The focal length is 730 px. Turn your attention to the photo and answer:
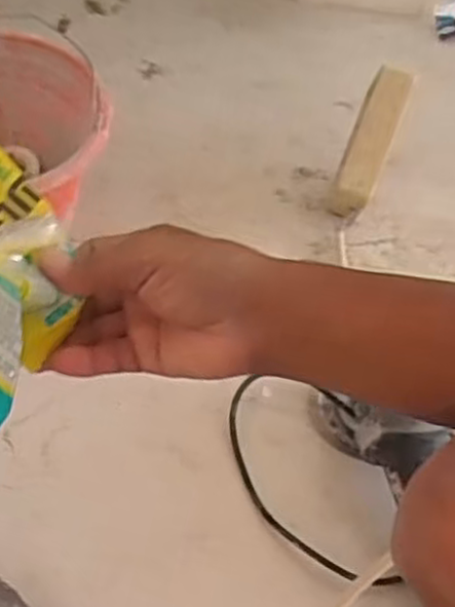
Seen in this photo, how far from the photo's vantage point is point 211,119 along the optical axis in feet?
3.534

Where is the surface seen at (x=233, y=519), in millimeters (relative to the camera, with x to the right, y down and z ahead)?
(7, 198, 657)

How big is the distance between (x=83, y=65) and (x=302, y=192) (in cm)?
32.6

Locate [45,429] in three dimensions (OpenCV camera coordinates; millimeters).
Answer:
(-173, 119, 674)

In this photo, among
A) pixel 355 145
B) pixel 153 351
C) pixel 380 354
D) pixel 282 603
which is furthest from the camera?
pixel 355 145

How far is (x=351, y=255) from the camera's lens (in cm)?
93.9

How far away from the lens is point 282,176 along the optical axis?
1.016 meters

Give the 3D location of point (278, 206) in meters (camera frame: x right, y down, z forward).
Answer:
(0.059, -0.114, 0.974)

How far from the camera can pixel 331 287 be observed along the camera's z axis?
38.0cm

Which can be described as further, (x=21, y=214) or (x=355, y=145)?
(x=355, y=145)

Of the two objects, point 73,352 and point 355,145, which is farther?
point 355,145

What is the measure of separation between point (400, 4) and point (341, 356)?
3.790ft

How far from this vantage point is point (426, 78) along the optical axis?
1.216 meters

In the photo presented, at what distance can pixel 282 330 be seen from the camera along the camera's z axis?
1.228 ft

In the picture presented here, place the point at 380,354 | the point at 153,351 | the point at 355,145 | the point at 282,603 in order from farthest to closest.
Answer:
the point at 355,145, the point at 282,603, the point at 153,351, the point at 380,354

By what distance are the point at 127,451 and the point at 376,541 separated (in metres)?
0.250

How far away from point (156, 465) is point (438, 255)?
470mm

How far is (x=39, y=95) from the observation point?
2.772ft

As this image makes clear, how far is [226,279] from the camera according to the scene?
372 millimetres

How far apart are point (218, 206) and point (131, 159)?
0.125 metres

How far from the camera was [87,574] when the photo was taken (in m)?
0.592

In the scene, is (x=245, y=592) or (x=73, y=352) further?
(x=245, y=592)

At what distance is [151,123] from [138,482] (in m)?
0.546
